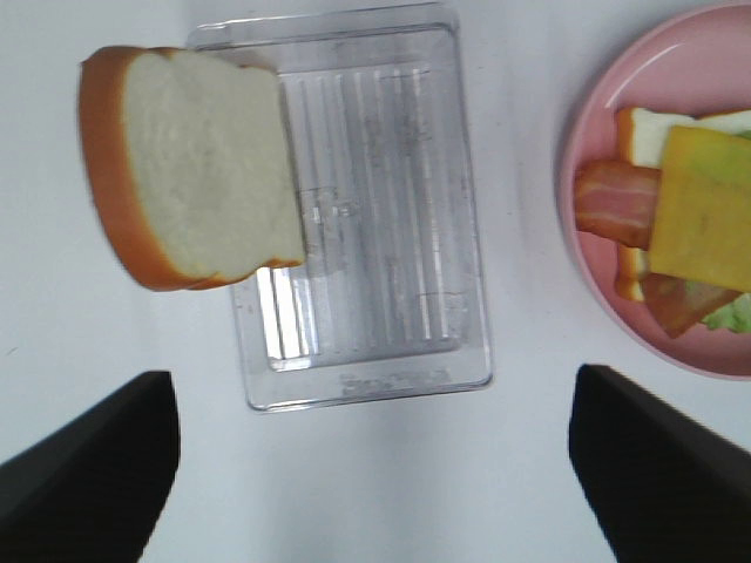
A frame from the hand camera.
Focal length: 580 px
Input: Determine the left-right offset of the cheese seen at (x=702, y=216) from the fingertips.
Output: right by 182 millimeters
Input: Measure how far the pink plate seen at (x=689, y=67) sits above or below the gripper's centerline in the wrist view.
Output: up by 54 millimeters
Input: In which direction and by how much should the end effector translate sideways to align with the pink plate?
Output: right by 186 millimeters
